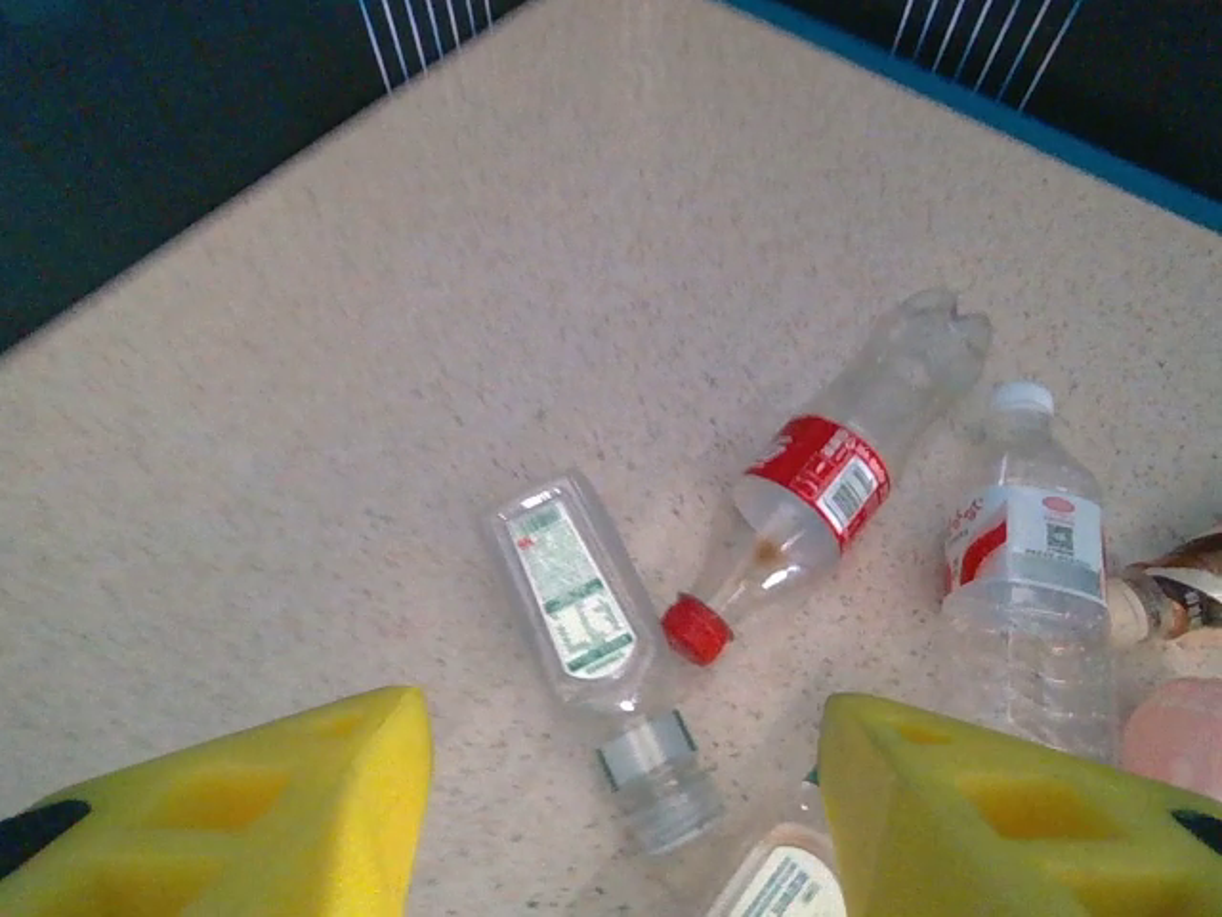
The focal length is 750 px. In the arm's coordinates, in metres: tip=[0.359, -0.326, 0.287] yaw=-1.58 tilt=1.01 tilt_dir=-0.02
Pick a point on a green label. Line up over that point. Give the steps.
Green label: at (575, 612)
Going straight down, the gripper lands at: (618, 847)
Gap right in the image ≈ -0.019 m
Gap up in the image ≈ 0.085 m
Image right, in the arm's axes = (cos(yaw), sin(yaw)) = (cos(-1.58), sin(-1.58)) = (-0.009, -1.000)
Image up, in the arm's axes = (-sin(yaw), cos(yaw)) = (1.000, -0.009)
Move = gap right × image right + gap up × image up = -0.019 × (-0.009, -1.000) + 0.085 × (1.000, -0.009) = (0.085, 0.018) m
Goal = tip + move = (0.359, -0.326) + (0.085, 0.018) = (0.444, -0.308) m
Length of the move = √(0.085² + 0.018²) = 0.087 m
Lined up to begin with (within 0.02 m)? 0.087 ≥ 0.02, so no
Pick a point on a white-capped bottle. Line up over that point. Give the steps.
White-capped bottle: at (1022, 554)
Going straight down, the gripper lands at: (618, 847)
Gap right in the image ≈ 0.175 m
Gap up in the image ≈ 0.112 m
Image right, in the arm's axes = (cos(yaw), sin(yaw)) = (cos(-1.58), sin(-1.58)) = (-0.009, -1.000)
Image up, in the arm's axes = (-sin(yaw), cos(yaw)) = (1.000, -0.009)
Move = gap right × image right + gap up × image up = 0.175 × (-0.009, -1.000) + 0.112 × (1.000, -0.009) = (0.110, -0.176) m
Goal = tip + move = (0.359, -0.326) + (0.110, -0.176) = (0.469, -0.502) m
Length of the move = √(0.110² + (-0.176)²) = 0.208 m
Lined up to begin with (within 0.02 m)? 0.208 ≥ 0.02, so no
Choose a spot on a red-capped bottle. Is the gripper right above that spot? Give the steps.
Red-capped bottle: at (812, 497)
Going straight down, the gripper lands at: (618, 847)
Gap right in the image ≈ 0.087 m
Gap up in the image ≈ 0.138 m
Image right, in the arm's axes = (cos(yaw), sin(yaw)) = (cos(-1.58), sin(-1.58)) = (-0.009, -1.000)
Image up, in the arm's axes = (-sin(yaw), cos(yaw)) = (1.000, -0.009)
Move = gap right × image right + gap up × image up = 0.087 × (-0.009, -1.000) + 0.138 × (1.000, -0.009) = (0.137, -0.088) m
Goal = tip + move = (0.359, -0.326) + (0.137, -0.088) = (0.496, -0.414) m
Length of the move = √(0.137² + (-0.088)²) = 0.163 m
Lined up (within 0.02 m)? 0.163 ≥ 0.02, so no
